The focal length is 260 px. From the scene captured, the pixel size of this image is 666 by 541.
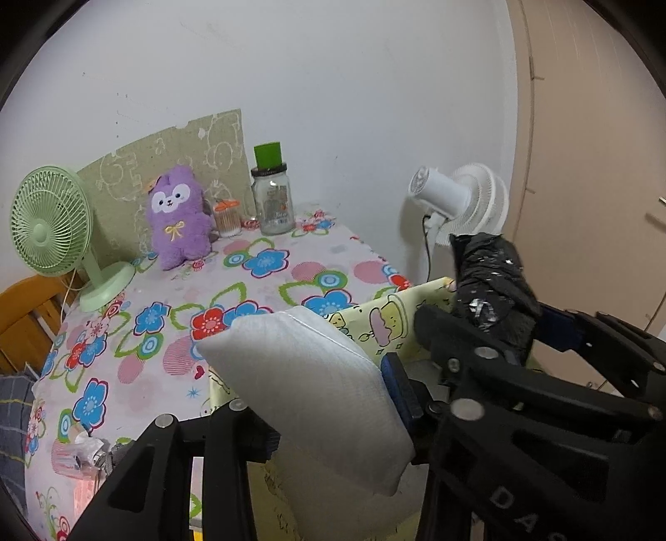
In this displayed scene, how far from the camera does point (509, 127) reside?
2.373 feet

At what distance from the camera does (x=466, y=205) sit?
60.4 cm

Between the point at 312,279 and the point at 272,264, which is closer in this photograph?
the point at 312,279

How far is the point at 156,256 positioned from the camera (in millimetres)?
504

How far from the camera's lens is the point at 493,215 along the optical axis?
53.1cm

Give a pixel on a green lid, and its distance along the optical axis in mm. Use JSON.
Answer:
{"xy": [268, 155], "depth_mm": 424}

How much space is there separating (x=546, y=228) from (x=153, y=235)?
1292mm

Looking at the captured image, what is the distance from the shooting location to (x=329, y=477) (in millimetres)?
156

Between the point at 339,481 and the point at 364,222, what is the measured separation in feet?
2.303

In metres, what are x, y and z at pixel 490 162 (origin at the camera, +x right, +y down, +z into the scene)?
(0.632, -0.525, 0.809)

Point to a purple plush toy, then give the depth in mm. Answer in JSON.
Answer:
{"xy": [179, 217], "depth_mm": 423}

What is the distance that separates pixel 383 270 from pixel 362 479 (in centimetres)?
34.2

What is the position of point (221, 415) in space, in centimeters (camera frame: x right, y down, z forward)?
(-3.6, 3.9, 6.8)

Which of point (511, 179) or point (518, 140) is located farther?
point (511, 179)

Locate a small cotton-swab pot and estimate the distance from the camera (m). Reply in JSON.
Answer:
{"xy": [227, 219], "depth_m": 0.505}

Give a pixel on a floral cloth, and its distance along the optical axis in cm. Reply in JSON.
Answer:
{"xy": [258, 266], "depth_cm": 42.1}

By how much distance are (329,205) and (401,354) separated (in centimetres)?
55.1

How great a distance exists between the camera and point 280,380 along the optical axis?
0.072 metres

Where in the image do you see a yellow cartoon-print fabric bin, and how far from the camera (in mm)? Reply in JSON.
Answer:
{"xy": [375, 321], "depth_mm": 187}

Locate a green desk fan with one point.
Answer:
[50, 229]

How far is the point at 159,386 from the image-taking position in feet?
0.771

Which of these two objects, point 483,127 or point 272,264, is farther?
point 483,127

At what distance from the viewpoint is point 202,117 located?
16.51 inches
